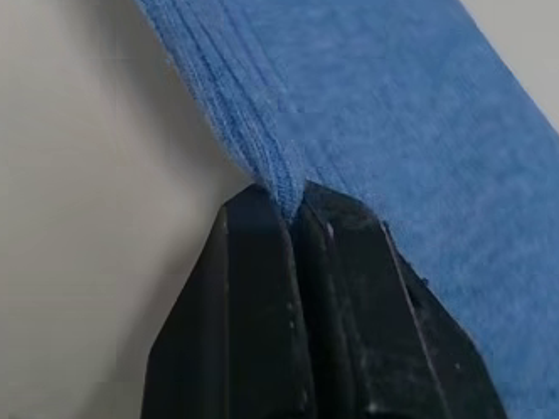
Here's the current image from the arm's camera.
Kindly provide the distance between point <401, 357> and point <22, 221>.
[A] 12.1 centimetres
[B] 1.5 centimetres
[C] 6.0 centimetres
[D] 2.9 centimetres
C
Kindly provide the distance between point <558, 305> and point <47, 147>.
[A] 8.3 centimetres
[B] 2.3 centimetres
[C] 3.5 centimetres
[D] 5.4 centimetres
A
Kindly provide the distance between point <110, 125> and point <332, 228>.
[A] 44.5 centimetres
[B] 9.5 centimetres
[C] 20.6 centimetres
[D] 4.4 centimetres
D
